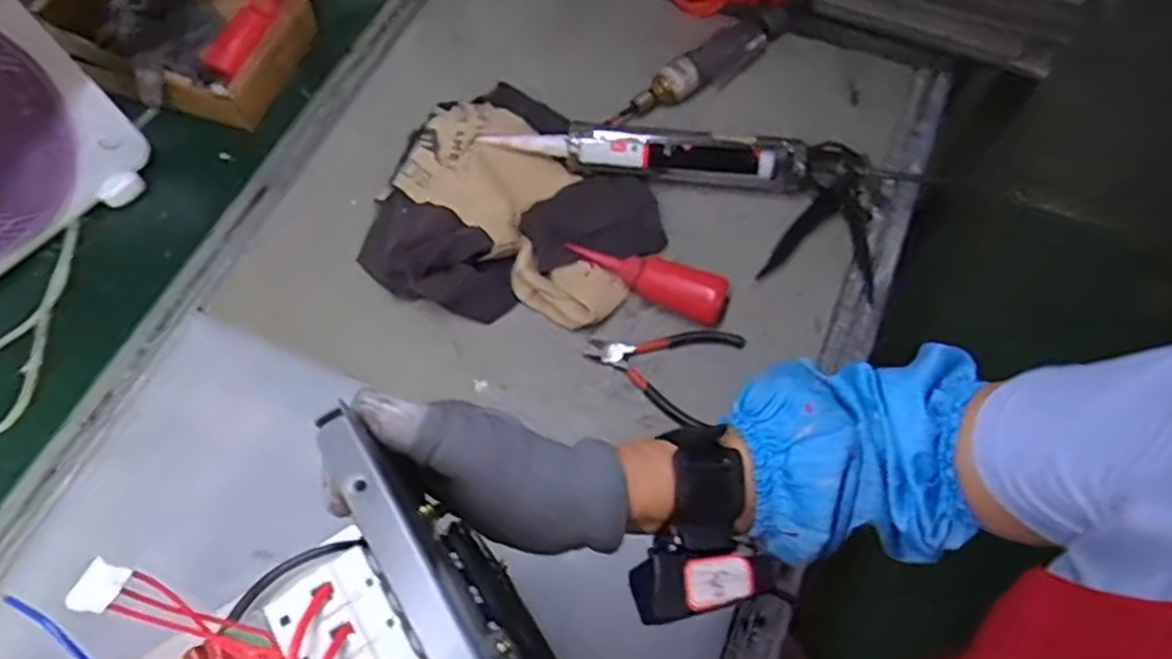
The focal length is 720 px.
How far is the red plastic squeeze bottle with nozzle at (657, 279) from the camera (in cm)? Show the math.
Endpoints: (565, 246), (728, 301)
True size ≈ 17.5 cm
Size in the image = √((728 - 565)² + (301 - 246)²) = 172 px
Depth = focal length · true size / size in the image = 720 · 17.5 / 172 = 73.3 cm
